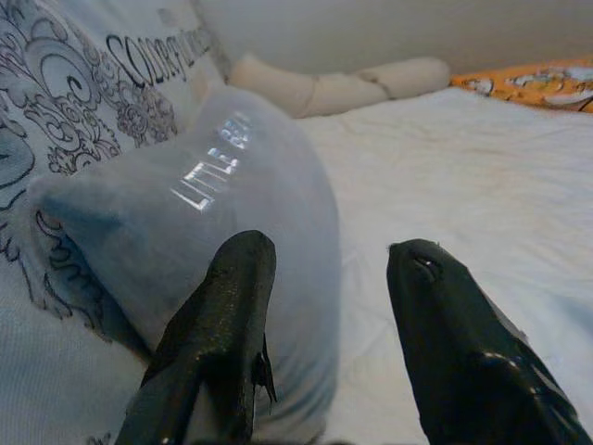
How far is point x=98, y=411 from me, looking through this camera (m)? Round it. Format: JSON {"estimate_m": 0.20}
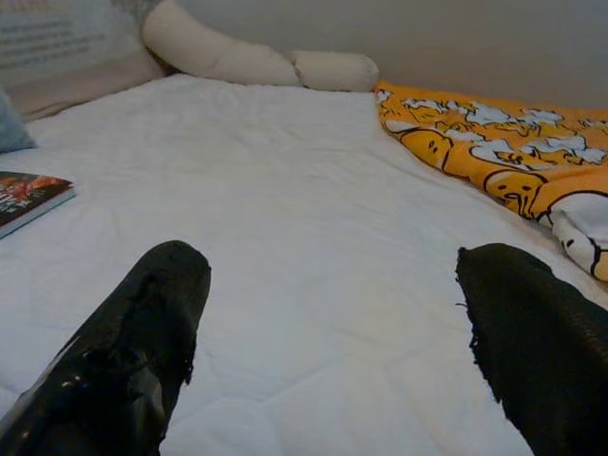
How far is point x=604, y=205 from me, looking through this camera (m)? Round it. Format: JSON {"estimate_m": 0.50}
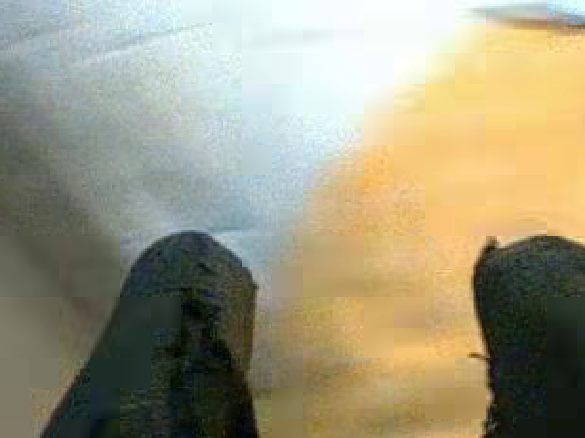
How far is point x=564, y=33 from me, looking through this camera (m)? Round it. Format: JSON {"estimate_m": 0.33}
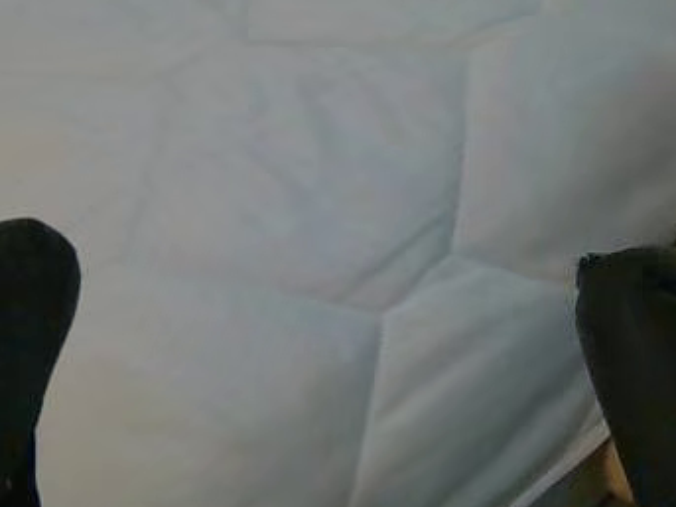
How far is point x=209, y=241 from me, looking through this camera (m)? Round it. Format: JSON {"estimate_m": 0.29}
